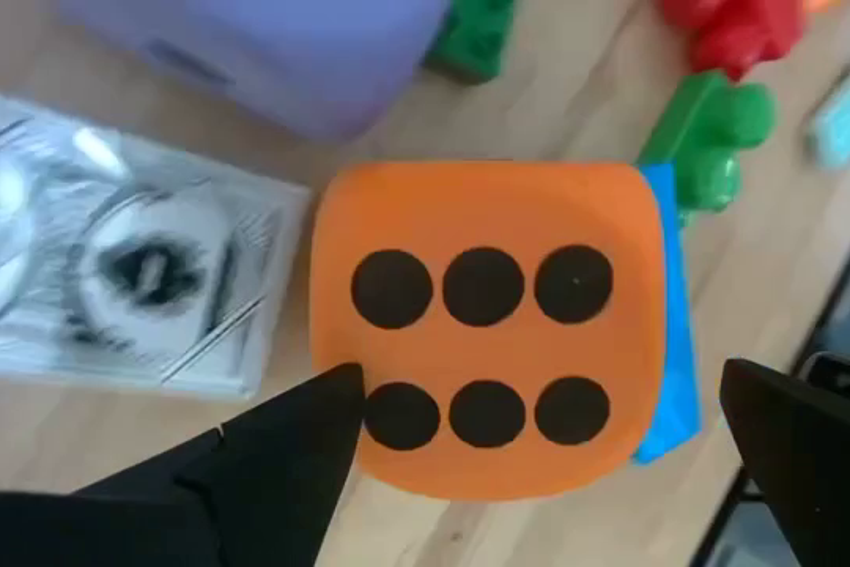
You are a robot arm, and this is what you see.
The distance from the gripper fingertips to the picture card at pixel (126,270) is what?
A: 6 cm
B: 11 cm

B

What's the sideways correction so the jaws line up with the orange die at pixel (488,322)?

left 1 cm

